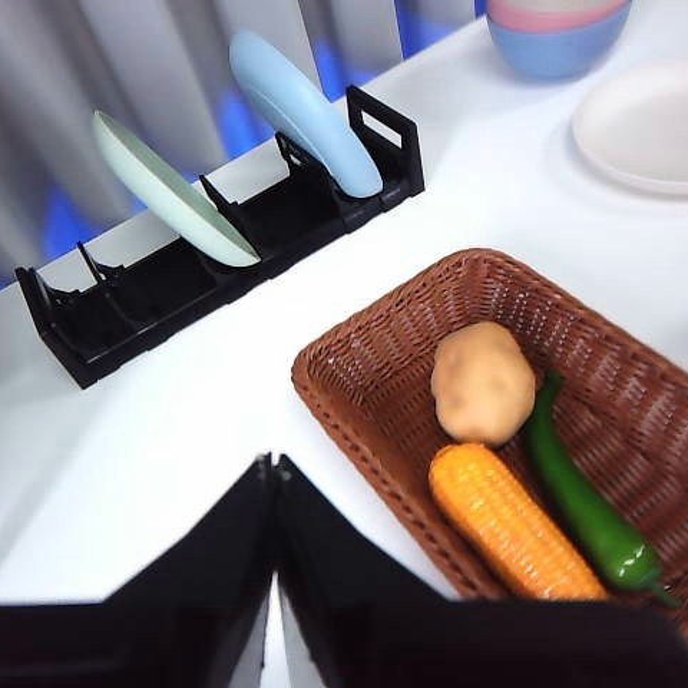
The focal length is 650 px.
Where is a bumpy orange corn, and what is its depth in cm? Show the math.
Location: (512, 522)
Endpoints: (484, 557), (541, 508)
Size in pixels = sqrt((541 - 484)^2 + (557 - 508)^2) = 75 px
Actual size: about 4.4 cm
Distance from the camera = focal length * actual size / size in pixels = 650 * 4.4 / 75 = 38.1 cm
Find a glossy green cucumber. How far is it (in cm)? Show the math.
Location: (584, 502)
Endpoints: (535, 401), (639, 591)
Size in pixels = sqrt((639 - 535)^2 + (591 - 401)^2) = 217 px
Actual size: about 13.7 cm
Distance from the camera = focal length * actual size / size in pixels = 650 * 13.7 / 217 = 41.0 cm
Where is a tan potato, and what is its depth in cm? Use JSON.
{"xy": [483, 381], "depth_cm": 42.7}
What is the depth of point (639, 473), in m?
0.423
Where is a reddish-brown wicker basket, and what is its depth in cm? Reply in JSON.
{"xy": [650, 416], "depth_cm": 42.3}
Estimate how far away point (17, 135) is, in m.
0.718
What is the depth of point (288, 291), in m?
0.646
